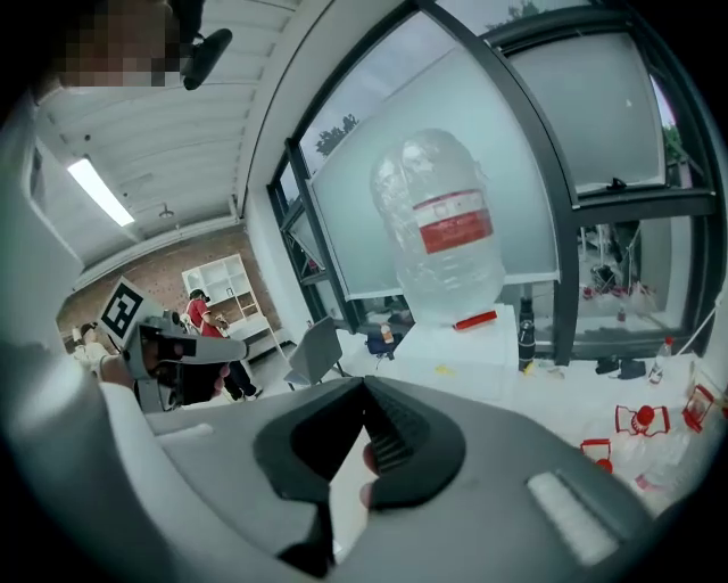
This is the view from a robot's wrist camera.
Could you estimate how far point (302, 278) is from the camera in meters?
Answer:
approx. 2.40 m
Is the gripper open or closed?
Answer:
Its tips appear closed together.
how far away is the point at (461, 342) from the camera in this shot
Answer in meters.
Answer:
approx. 0.36 m
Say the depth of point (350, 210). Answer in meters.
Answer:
approx. 1.29 m
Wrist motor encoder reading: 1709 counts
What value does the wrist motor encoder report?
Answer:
The wrist motor encoder reports 1709 counts.
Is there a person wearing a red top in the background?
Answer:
Yes, a person in a red top is visible in the background.
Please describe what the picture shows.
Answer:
The picture shows a fisheye view from a gripper in a bright room with large dark-framed windows, a large clear plastic water bottle on a white surface, several items with red parts on the right, and people and a white shelf in the background.
